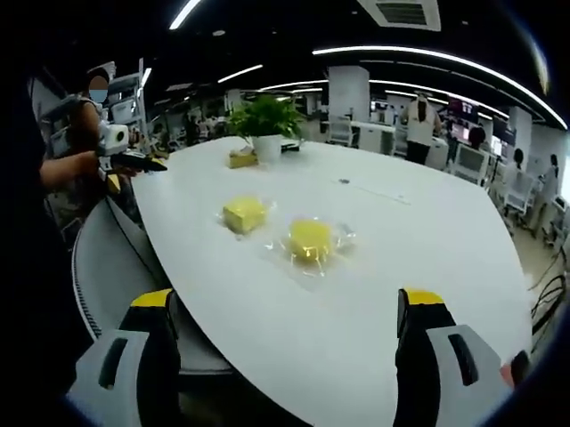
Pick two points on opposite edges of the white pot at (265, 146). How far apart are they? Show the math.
Actual span ≈ 12.6 cm
Opposite edges: (255, 150), (281, 148)
Span in the image = √((281 − 255)² + (150 − 148)²) = 26 px
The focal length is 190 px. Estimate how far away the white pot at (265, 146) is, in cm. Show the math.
Depth = focal length × actual span / span in the image = 190 × 12.6 / 26 = 92.1 cm
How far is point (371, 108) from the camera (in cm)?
470.0
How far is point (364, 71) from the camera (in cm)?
402.0
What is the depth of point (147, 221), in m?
0.466
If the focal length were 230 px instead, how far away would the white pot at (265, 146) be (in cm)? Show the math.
Depth = focal length × actual span / span in the image = 230 × 12.6 / 26 = 111.5 cm
